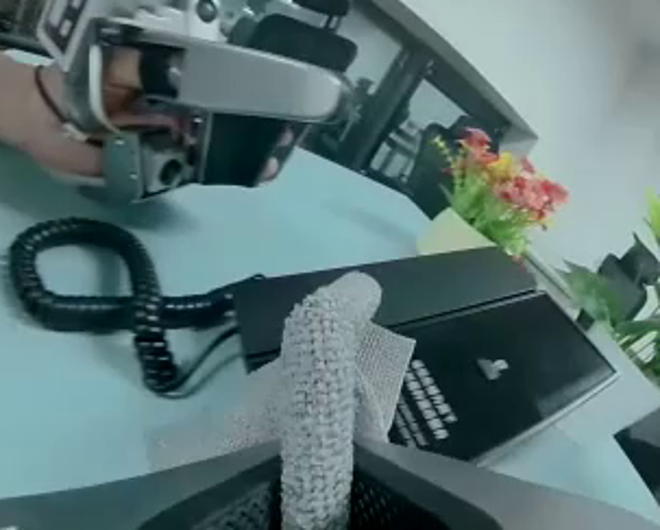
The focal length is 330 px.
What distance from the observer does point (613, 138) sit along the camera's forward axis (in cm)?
228.8

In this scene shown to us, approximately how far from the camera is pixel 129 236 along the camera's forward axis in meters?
0.195

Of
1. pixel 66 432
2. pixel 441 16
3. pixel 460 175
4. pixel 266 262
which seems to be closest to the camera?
pixel 66 432

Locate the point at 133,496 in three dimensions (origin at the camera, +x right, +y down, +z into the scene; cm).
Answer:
(-4.7, 5.5, 6.2)

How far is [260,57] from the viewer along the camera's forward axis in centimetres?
14.2

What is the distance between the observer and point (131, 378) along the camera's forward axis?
0.150m

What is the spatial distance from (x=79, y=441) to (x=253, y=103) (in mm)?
176

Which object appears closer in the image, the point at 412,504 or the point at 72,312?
the point at 412,504

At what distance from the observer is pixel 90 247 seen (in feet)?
0.633

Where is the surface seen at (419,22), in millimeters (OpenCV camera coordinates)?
(516, -1407, 1635)

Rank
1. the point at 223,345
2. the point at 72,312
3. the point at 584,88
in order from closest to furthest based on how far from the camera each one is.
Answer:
the point at 72,312, the point at 223,345, the point at 584,88

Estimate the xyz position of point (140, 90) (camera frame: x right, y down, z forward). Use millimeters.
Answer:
(-107, -99, 160)

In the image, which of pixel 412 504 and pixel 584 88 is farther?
pixel 584 88

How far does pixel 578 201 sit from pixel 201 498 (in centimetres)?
342.2

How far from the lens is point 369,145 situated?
7.482 feet

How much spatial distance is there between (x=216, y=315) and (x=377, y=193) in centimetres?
52.8

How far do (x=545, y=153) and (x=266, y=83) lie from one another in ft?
10.243

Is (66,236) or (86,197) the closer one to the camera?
(66,236)

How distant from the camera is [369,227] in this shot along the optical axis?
1.552 ft

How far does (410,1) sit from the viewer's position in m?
1.493

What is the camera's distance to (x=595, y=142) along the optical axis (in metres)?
2.421

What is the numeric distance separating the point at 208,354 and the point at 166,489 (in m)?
0.121
